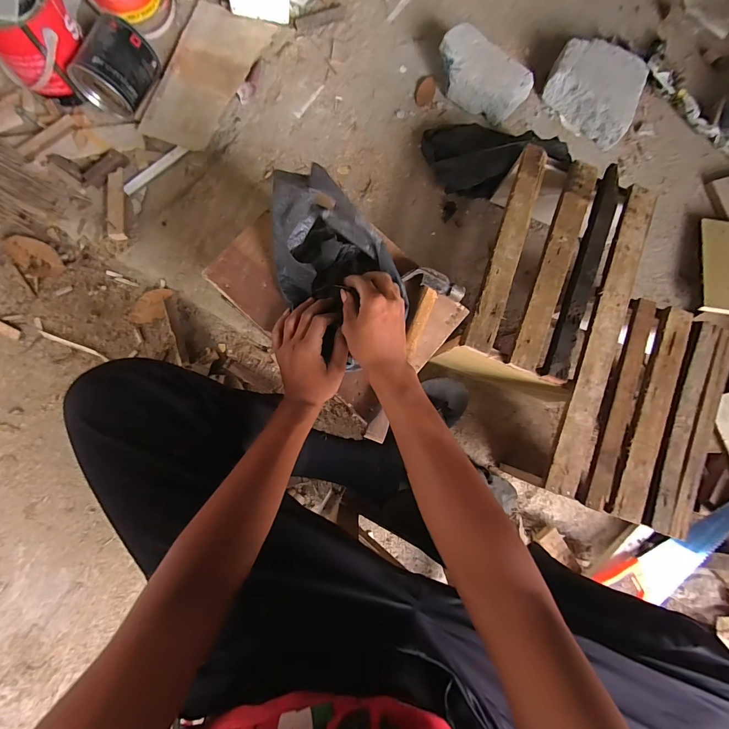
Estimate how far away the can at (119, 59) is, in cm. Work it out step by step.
Endpoints: (137, 30), (88, 103)
Physical size ≈ 16.6 cm
Size in pixels = √((137 - 88)² + (103 - 30)²) = 88 px
Focal length ≈ 350 px
Depth = focal length · physical size / size in pixels = 350 · 16.6 / 88 = 66.0 cm
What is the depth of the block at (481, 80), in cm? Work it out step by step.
Endpoints: (441, 40), (521, 104)
Physical size ≈ 22.3 cm
Size in pixels = √((521 - 441)² + (104 - 40)²) = 102 px
Depth = focal length · physical size / size in pixels = 350 · 22.3 / 102 = 76.5 cm
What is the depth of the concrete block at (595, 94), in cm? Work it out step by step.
Endpoints: (619, 46), (574, 134)
Physical size ≈ 22.4 cm
Size in pixels = √((619 - 574)² + (134 - 46)²) = 99 px
Depth = focal length · physical size / size in pixels = 350 · 22.4 / 99 = 79.2 cm
